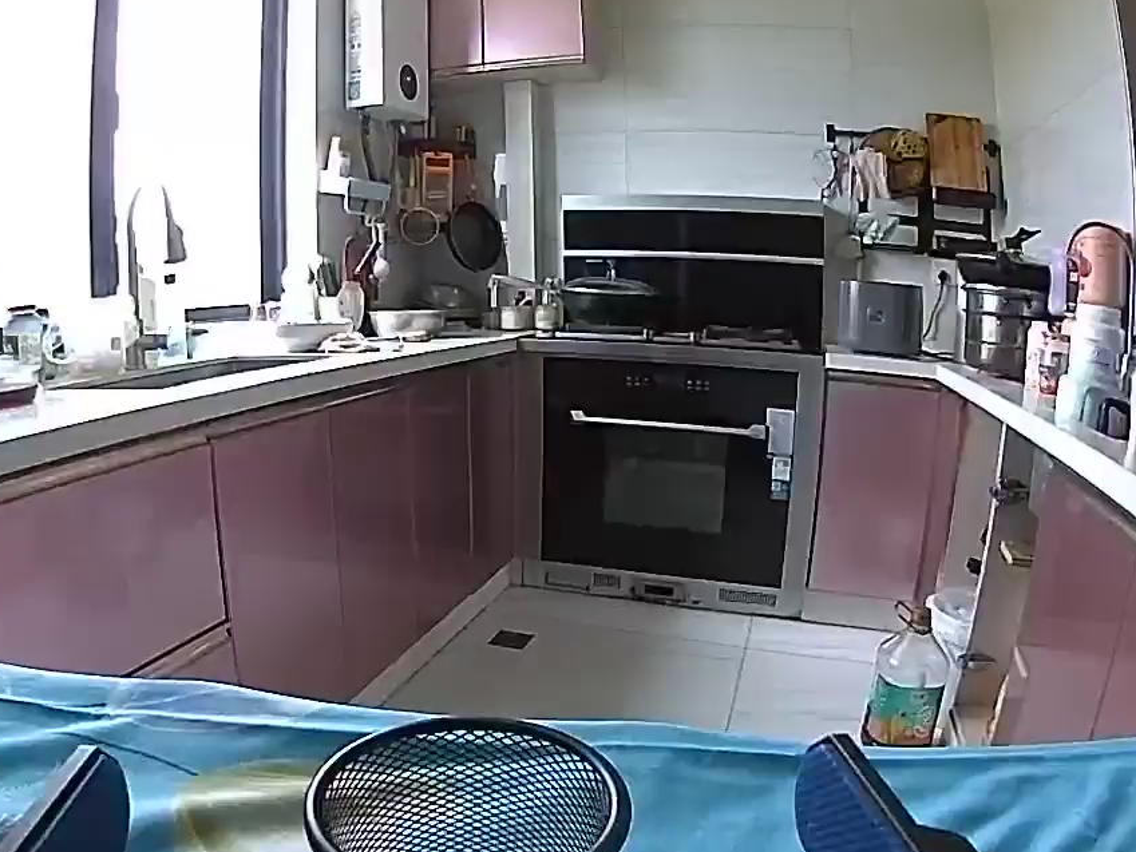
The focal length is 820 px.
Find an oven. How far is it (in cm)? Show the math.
Position in the image: (679, 459)
Opposite edges: (543, 465), (814, 484)
Apparent span = sqrt((814 - 543)**2 + (484 - 465)**2) = 272 px
Actual span ~ 81.8 cm
Depth = focal length * actual span / apparent span = 820 * 81.8 / 272 = 246.6 cm
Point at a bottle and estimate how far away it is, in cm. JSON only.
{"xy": [909, 682], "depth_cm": 151.1}
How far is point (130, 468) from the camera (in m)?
1.07
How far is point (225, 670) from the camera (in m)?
1.31
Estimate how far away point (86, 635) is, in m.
1.01
